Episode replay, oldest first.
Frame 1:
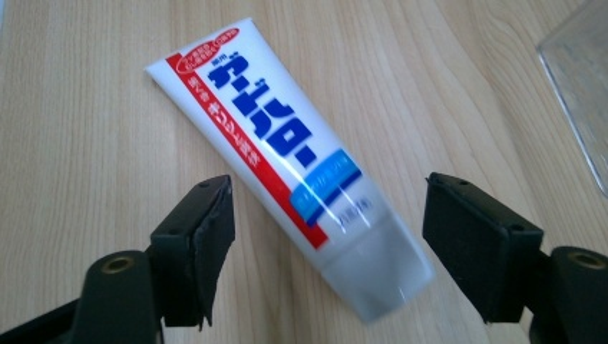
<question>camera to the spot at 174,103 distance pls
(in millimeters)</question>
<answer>159</answer>
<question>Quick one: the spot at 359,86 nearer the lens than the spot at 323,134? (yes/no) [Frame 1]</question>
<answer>no</answer>
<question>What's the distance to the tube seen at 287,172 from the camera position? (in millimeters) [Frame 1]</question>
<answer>128</answer>
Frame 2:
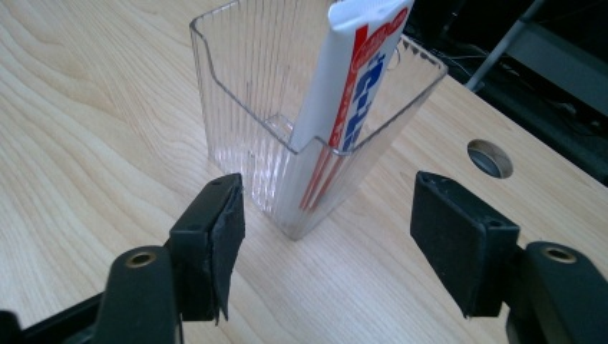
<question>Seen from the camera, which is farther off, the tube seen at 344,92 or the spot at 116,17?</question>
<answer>spot at 116,17</answer>
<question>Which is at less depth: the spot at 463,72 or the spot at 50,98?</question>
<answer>spot at 50,98</answer>
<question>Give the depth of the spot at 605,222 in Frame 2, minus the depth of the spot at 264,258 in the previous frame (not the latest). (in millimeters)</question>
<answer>151</answer>
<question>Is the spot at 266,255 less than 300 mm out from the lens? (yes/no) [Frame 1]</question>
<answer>yes</answer>
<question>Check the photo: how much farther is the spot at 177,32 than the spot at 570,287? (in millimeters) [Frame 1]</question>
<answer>114</answer>
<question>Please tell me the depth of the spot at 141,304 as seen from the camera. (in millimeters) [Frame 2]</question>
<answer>52</answer>
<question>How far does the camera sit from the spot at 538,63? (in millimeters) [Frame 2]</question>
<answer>1283</answer>
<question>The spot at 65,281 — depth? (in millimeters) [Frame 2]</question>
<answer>172</answer>
